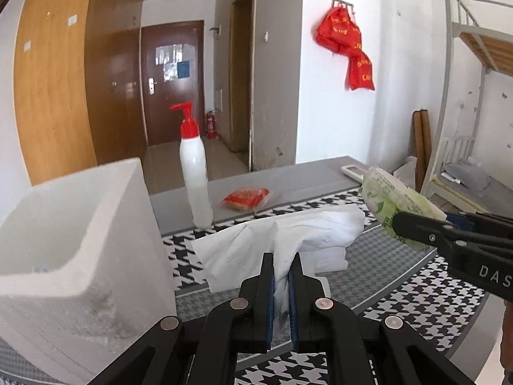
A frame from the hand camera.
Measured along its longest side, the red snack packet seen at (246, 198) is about 3.3 inches.
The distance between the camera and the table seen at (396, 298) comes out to 9.6 inches.
